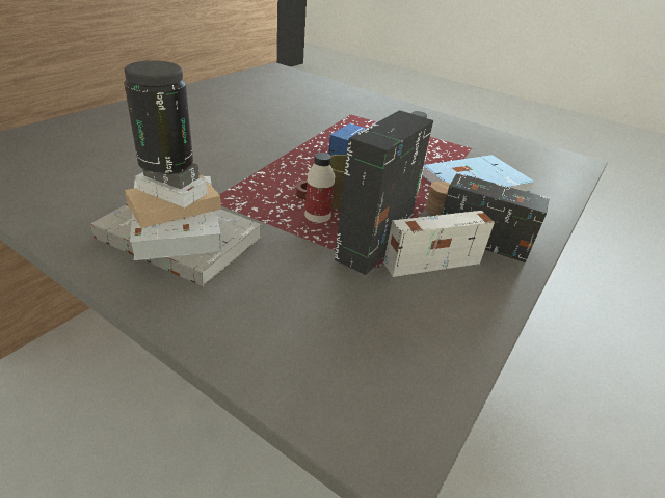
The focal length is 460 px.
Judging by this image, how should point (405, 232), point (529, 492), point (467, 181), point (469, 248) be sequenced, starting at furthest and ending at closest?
point (529, 492)
point (467, 181)
point (469, 248)
point (405, 232)

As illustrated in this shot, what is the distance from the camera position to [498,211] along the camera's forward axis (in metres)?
0.82

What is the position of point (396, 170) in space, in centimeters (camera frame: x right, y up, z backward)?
(9.7, 11.9, -70.1)

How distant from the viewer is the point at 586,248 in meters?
2.06

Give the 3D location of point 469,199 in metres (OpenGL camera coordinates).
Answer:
(0.244, 0.088, -0.829)

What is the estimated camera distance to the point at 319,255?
807 mm

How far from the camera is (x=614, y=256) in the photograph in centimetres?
202.6

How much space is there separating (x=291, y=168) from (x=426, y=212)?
32.5 cm

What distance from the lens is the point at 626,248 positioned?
2.09m

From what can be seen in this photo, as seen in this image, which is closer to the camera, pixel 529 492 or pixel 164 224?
pixel 164 224

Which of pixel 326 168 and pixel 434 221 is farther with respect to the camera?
pixel 326 168

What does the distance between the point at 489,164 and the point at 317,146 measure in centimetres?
42.5

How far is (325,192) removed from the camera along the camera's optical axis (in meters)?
0.85

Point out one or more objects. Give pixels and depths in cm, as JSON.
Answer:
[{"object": "jar", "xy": [159, 116], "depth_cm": 64.1}, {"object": "box", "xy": [379, 186], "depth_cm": 67.5}, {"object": "bottle", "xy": [320, 189], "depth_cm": 84.7}]

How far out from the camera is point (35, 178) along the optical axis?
927 mm

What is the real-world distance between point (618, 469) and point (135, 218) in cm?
132.4

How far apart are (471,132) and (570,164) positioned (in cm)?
28.3

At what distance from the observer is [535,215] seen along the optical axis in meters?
0.79
